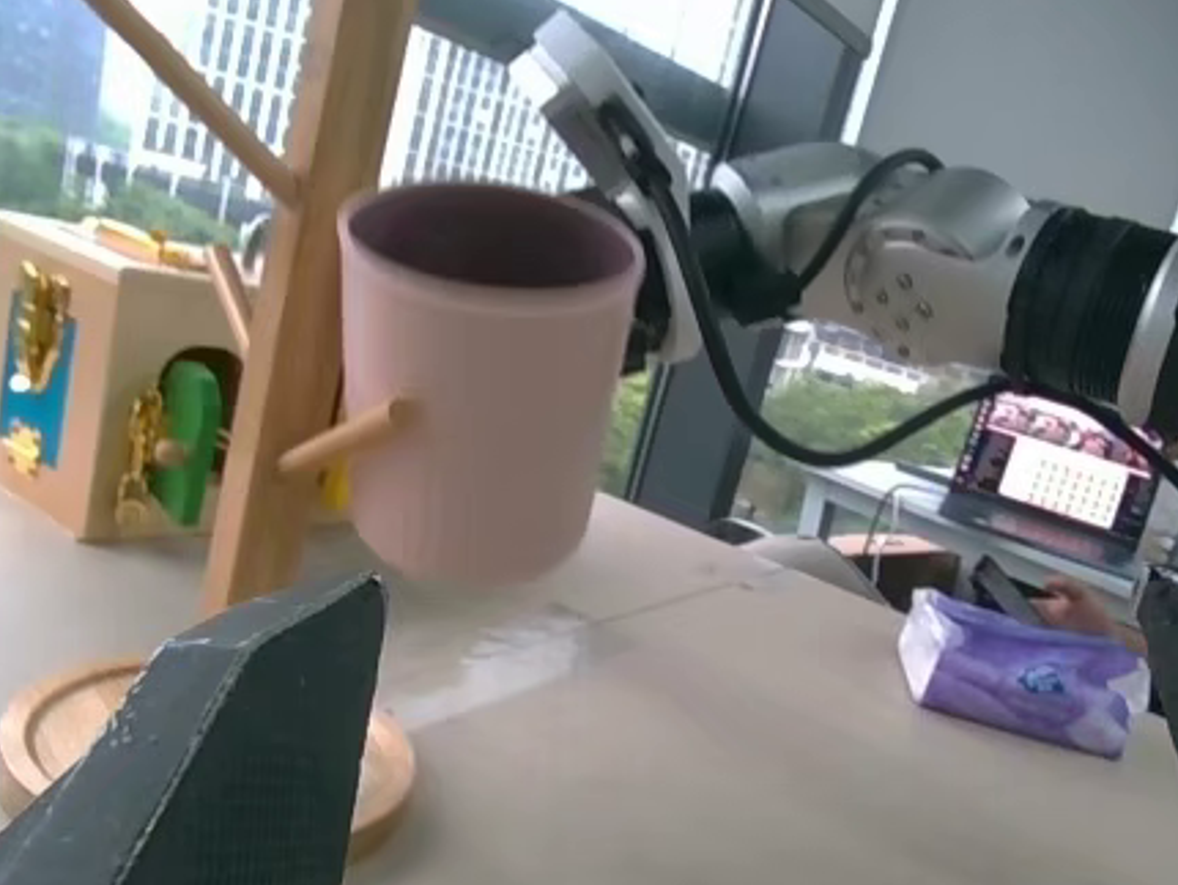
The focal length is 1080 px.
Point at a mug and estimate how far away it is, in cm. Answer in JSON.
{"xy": [475, 374], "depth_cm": 26.5}
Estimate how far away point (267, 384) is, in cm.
27.7
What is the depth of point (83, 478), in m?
0.46
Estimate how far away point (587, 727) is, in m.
0.45
